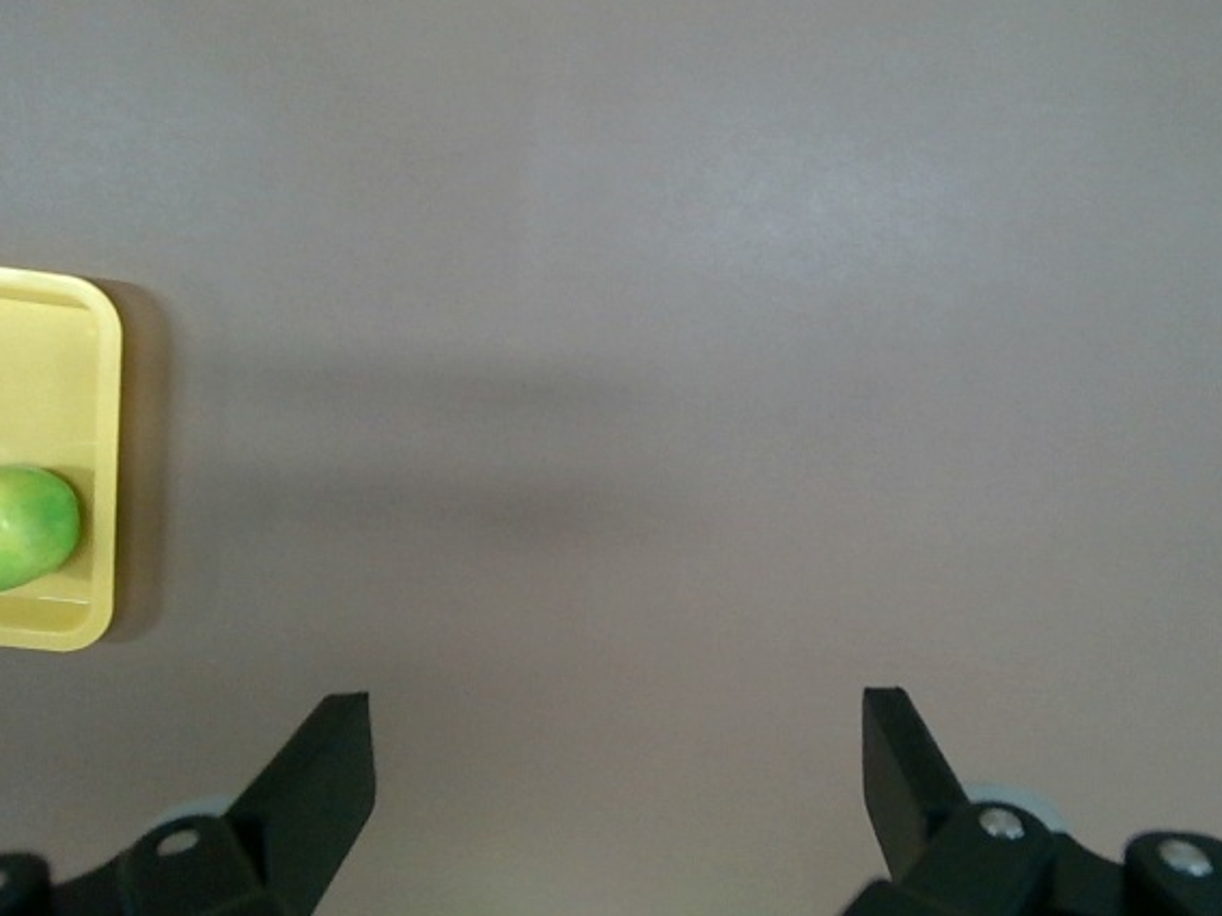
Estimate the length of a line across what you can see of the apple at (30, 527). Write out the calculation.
Actual size ≈ 7.5 cm
Endpoints: (30, 466), (30, 580)
Apparent size = 580 - 466 = 114 px
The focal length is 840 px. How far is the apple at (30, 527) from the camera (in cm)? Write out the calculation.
Depth = focal length * actual size / apparent size = 840 * 7.5 / 114 = 55.3 cm
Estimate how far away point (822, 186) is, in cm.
57.2
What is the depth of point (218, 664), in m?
0.61
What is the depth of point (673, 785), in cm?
63.3
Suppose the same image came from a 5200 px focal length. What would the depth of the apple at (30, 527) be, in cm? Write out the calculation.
Depth = focal length * actual size / apparent size = 5200 * 7.5 / 114 = 342.1 cm
